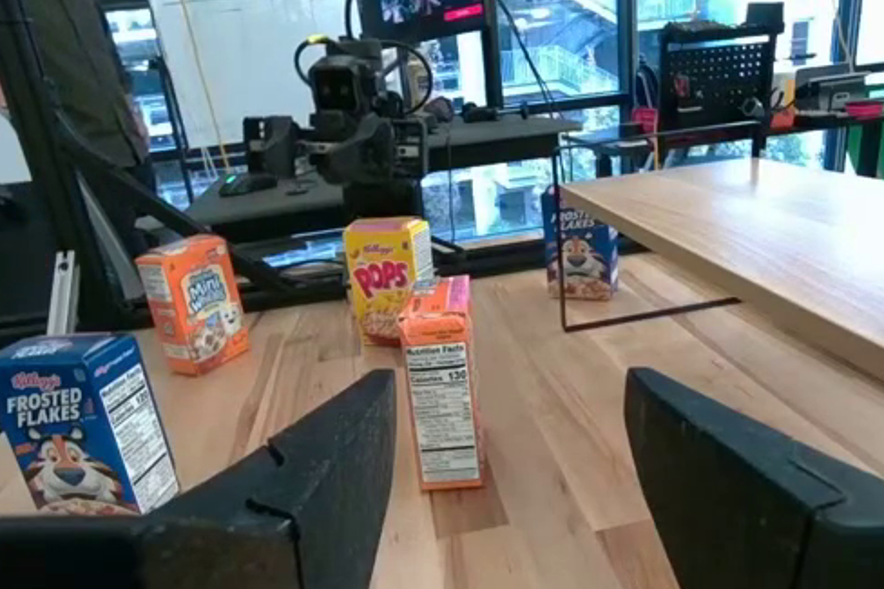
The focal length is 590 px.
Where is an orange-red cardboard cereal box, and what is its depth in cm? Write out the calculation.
Pixel: (437, 310)
Edge pixels: (432, 282), (449, 488)
Apparent size = √((449 - 432)² + (488 - 282)²) = 207 px
Physical size ≈ 13.2 cm
Depth = focal length × physical size / apparent size = 590 × 13.2 / 207 = 37.6 cm
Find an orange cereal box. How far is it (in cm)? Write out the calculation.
Pixel: (187, 269)
Edge pixels: (178, 242), (213, 366)
Apparent size = √((213 - 178)² + (366 - 242)²) = 129 px
Physical size ≈ 12.8 cm
Depth = focal length × physical size / apparent size = 590 × 12.8 / 129 = 58.5 cm
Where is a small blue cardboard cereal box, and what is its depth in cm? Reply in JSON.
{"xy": [66, 381], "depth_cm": 33.4}
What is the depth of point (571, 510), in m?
0.351
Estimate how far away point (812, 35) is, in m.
3.294
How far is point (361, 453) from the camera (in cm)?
8.2
